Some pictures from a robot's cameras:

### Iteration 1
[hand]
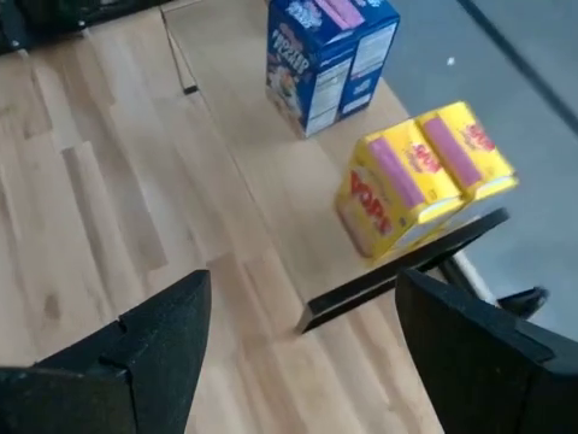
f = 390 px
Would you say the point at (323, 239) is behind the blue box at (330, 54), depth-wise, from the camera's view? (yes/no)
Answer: yes
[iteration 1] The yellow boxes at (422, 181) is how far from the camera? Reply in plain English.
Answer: I'd estimate 26.3cm.
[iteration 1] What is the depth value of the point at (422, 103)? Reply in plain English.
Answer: The point at (422, 103) sits about 170.4cm away.

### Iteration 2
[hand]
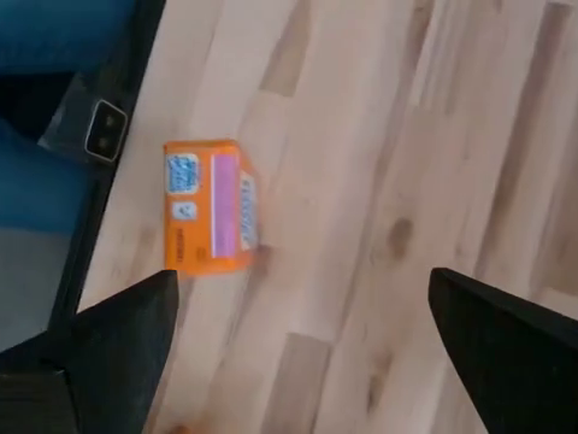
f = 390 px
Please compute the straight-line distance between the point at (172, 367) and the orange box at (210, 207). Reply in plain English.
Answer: Roughly 19.2cm.
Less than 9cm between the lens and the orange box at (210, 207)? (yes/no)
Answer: no
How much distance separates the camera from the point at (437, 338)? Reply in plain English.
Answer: 32.5cm or so.
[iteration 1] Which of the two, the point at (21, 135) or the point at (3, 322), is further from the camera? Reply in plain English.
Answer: The point at (21, 135) is further away.

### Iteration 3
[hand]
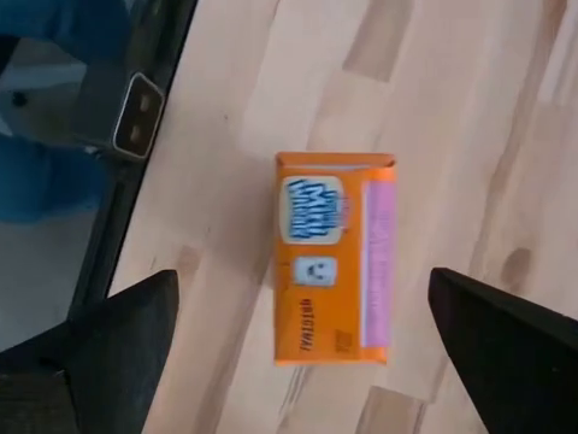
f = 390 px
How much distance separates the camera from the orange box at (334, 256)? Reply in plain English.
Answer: About 12.7cm.
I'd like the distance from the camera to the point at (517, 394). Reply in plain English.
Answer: That's 7.5cm.
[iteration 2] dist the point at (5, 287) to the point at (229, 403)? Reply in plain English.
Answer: 108.5cm

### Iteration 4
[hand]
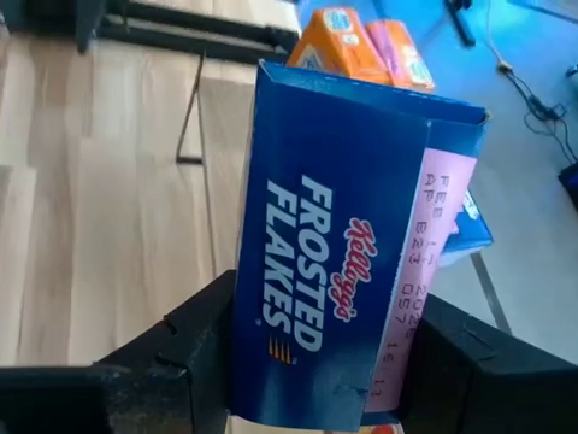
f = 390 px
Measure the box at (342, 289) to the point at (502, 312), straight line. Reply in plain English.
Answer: Close to 204.5cm.
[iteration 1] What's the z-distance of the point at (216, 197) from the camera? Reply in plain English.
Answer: 54.8cm, roughly.
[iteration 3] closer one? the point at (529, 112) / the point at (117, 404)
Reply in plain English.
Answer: That would be the point at (117, 404).

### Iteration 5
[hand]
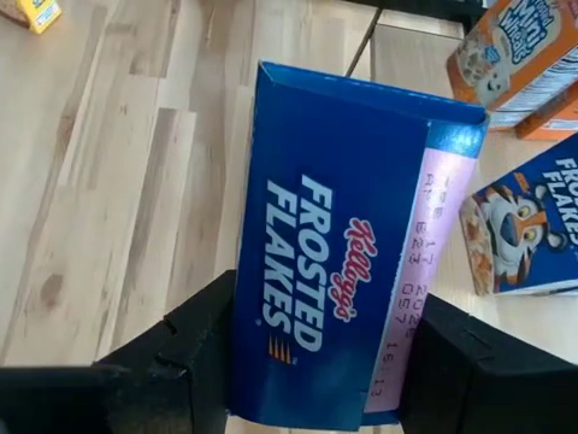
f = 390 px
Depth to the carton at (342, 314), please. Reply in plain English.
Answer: Close to 7.5cm.
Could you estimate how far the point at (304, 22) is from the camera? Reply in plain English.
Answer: Roughly 53.6cm from the viewpoint.
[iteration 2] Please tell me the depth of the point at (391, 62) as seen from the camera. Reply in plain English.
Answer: It's about 33.5cm away.
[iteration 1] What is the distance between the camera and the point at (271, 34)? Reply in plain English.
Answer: 35.3cm or so.
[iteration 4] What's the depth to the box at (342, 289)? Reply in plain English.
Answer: That's 7.4cm.
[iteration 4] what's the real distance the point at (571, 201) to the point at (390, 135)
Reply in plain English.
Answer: Looks like 296.1cm.
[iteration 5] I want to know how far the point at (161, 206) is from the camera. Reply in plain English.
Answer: It's roughly 41.3cm from the lens.
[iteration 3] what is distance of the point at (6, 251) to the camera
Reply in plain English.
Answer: 81.1cm or so.
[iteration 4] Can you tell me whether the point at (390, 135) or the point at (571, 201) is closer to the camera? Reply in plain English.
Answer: The point at (390, 135) is nearer the lens.
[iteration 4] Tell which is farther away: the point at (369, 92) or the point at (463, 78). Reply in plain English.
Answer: That's the point at (463, 78).
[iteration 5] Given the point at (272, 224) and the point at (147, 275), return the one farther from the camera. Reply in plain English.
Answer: I'd go with the point at (147, 275).
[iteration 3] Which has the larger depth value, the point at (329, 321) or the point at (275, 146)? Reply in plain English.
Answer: That's the point at (275, 146).
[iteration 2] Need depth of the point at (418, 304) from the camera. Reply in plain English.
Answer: 32.7cm or so.
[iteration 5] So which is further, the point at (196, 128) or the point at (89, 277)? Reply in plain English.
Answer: The point at (196, 128), by depth.
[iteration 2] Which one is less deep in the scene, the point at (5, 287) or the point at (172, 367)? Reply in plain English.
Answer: The point at (172, 367) sits closer.
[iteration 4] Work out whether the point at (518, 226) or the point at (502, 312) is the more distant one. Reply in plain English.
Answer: Probably the point at (518, 226).
